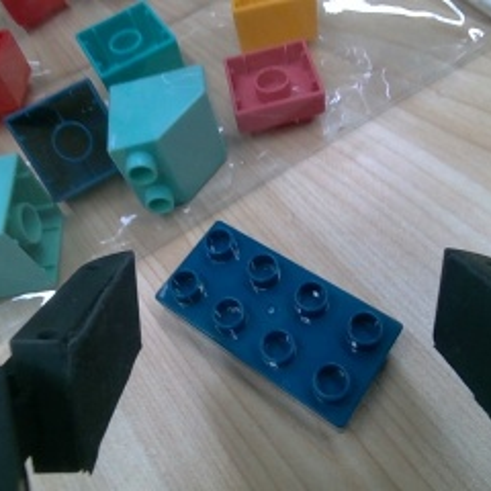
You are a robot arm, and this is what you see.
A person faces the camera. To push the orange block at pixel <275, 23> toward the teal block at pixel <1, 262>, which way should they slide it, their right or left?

right

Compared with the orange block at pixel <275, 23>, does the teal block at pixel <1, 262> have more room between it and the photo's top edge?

yes

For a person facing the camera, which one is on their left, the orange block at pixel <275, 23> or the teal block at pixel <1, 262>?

the orange block

